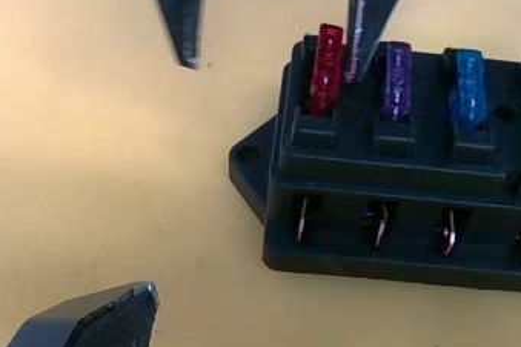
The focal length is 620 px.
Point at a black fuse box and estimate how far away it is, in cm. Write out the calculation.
Pixel: (495, 206)
Edges: (472, 286), (494, 59)
Span in pixels = √((494 − 472)² + (286 − 59)²) = 228 px
Physical span ≈ 5.4 cm
Depth = focal length × physical span / span in pixels = 620 × 5.4 / 228 = 14.7 cm
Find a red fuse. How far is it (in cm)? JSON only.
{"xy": [325, 86], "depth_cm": 13.2}
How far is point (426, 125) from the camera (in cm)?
13.6
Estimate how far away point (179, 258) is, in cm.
14.4
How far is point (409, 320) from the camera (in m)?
0.141
